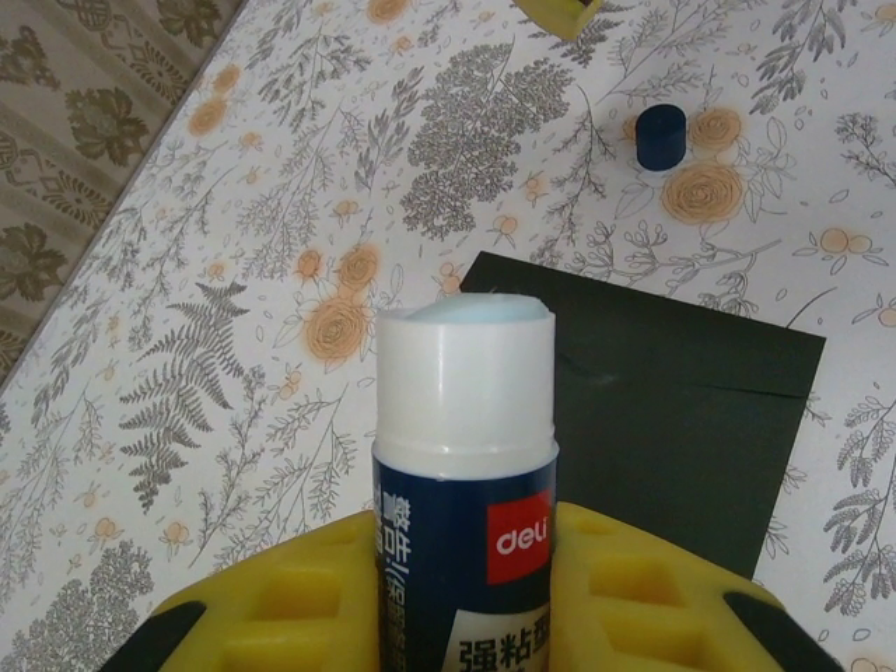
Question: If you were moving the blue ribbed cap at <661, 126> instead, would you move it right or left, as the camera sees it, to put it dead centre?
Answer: Left

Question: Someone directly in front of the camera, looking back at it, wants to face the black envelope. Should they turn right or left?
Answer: Left

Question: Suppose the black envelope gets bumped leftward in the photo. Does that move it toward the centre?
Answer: Yes

